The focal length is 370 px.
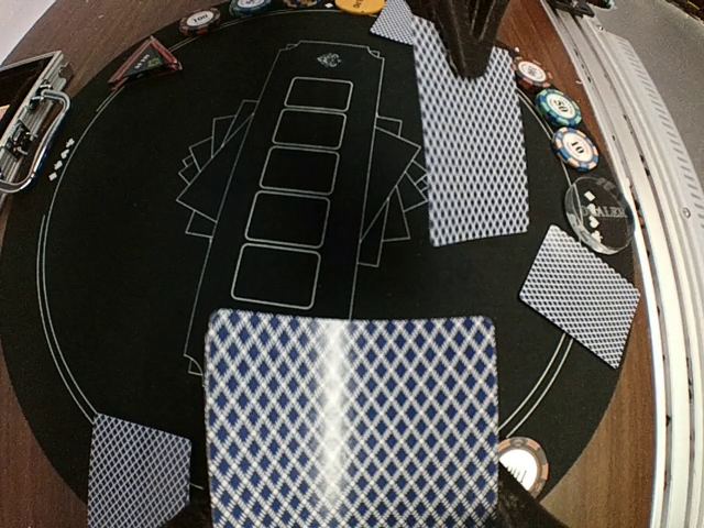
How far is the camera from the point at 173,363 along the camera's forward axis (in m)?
0.179

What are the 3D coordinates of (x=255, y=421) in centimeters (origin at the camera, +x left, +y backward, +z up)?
(1.9, -6.1, -2.6)

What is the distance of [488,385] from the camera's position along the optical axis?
2.80 inches

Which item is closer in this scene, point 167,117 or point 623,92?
point 167,117

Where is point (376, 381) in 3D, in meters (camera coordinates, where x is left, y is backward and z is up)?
(-0.003, -0.067, -0.020)

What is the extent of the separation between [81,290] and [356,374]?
212 millimetres

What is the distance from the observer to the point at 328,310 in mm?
195

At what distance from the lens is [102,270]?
0.192 m

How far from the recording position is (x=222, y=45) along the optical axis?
10.43 inches

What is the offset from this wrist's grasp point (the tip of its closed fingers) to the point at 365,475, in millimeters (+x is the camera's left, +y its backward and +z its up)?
(0, 31, 15)

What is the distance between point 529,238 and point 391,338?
0.183 metres

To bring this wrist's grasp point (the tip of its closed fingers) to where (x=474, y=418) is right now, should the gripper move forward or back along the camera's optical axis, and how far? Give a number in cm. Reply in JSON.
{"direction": "back", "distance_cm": 2.5}

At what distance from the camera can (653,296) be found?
214 millimetres

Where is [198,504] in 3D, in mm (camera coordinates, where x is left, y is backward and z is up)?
(34, -62, -48)

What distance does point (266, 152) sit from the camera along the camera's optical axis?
0.226m

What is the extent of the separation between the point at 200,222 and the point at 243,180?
0.123ft

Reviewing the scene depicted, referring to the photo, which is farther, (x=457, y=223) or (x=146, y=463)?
(x=146, y=463)

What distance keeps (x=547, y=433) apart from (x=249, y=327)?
187 millimetres

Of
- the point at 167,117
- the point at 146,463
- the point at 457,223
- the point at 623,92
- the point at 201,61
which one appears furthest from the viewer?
the point at 623,92

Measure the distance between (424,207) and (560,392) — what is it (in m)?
0.137

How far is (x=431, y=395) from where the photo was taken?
6.9cm

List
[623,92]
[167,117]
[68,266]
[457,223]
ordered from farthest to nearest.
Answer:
[623,92], [167,117], [68,266], [457,223]

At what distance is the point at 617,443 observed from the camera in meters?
0.179

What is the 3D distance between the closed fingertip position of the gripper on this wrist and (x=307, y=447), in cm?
3.9

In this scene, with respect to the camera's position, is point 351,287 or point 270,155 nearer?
point 351,287

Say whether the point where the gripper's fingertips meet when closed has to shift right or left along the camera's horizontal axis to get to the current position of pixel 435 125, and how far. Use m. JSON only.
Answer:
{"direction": "right", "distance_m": 0.024}
